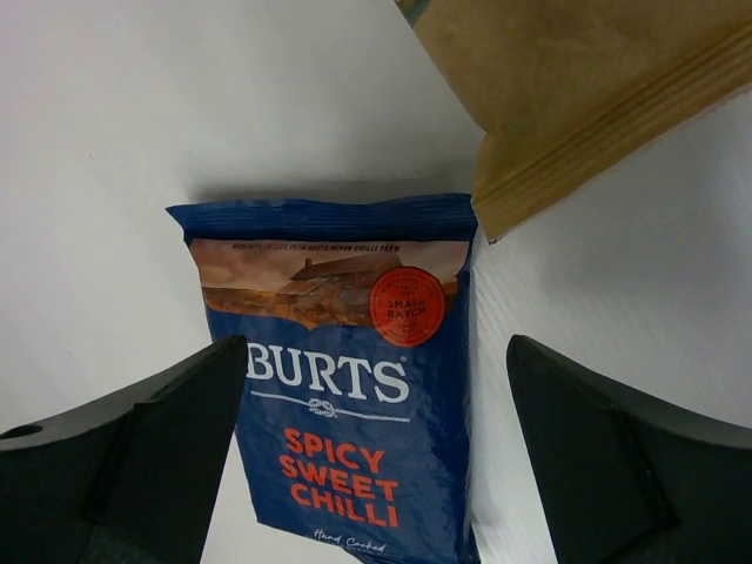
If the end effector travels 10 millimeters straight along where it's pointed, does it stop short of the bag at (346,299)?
yes
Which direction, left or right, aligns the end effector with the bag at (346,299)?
left
